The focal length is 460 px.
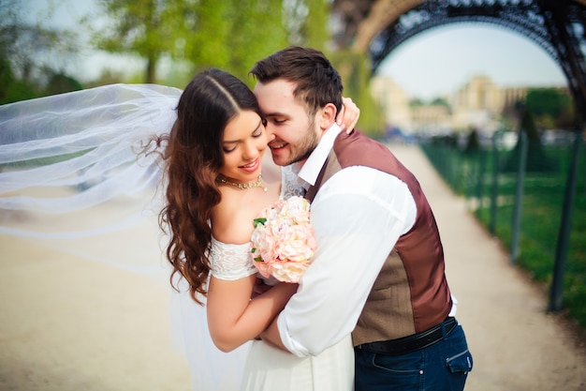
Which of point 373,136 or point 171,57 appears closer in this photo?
point 171,57

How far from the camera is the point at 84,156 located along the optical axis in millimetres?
2242

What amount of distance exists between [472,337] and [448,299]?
260 centimetres

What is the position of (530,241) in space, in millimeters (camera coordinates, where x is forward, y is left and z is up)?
(6793, -3489, -674)

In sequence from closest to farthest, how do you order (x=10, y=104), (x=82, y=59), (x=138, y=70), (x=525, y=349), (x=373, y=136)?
(x=10, y=104), (x=525, y=349), (x=82, y=59), (x=138, y=70), (x=373, y=136)

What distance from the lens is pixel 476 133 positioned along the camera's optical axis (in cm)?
1983

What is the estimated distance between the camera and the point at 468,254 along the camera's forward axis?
6645mm

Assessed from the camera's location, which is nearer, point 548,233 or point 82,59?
point 548,233

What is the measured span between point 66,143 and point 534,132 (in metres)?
16.2

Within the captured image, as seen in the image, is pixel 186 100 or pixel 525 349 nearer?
pixel 186 100

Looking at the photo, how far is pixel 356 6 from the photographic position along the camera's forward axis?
22.2m

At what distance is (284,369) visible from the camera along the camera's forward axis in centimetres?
171

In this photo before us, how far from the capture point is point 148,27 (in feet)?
32.5

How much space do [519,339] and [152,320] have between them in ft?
10.9

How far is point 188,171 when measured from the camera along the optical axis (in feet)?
5.61

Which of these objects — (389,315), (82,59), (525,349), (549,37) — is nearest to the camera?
(389,315)

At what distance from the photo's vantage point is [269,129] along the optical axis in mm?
1837

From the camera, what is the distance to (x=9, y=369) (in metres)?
3.43

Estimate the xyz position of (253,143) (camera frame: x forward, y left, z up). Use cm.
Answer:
(172, 15, 19)

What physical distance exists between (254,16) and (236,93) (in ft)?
45.8

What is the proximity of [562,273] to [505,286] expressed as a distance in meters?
1.04

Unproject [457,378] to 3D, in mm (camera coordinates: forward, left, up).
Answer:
(1749, -622, -691)

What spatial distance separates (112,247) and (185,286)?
236 cm
